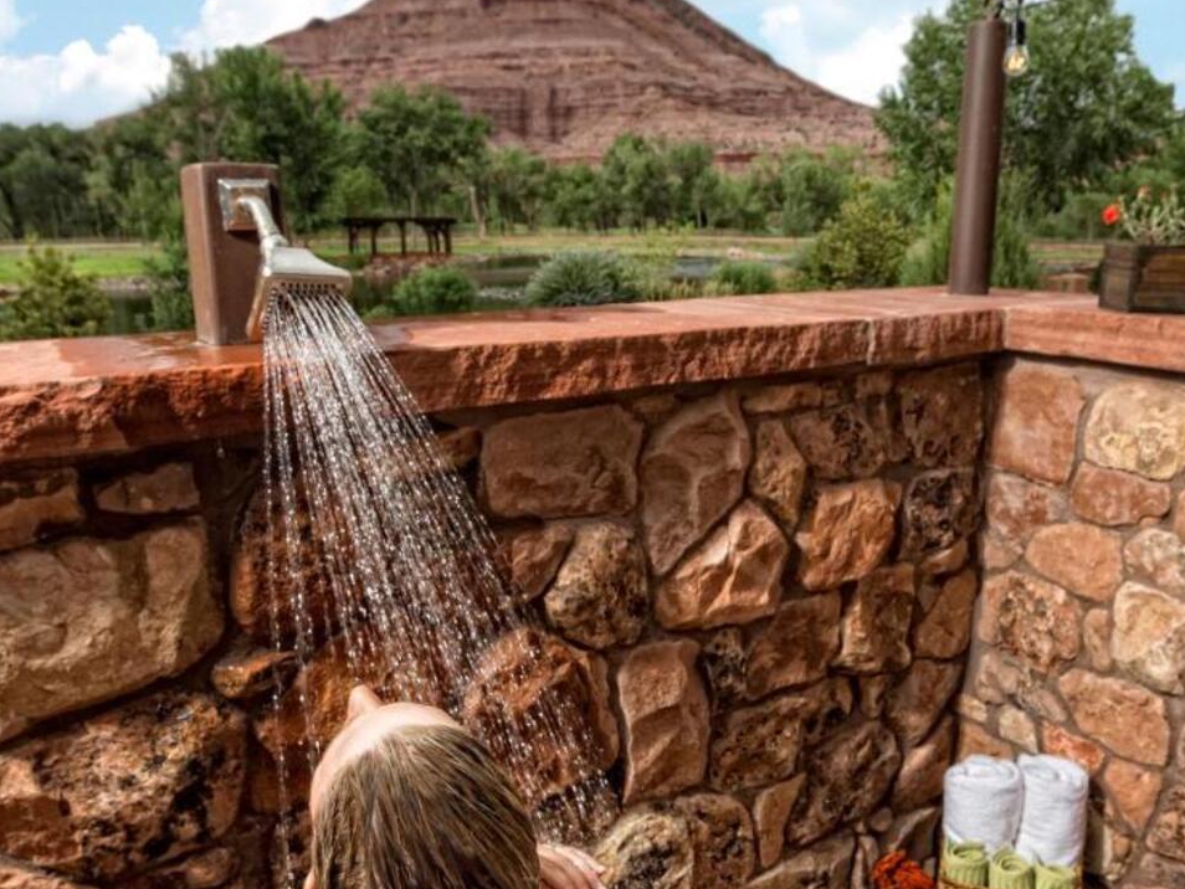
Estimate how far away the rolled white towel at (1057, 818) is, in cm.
219.5
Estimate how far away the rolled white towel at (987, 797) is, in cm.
224.4
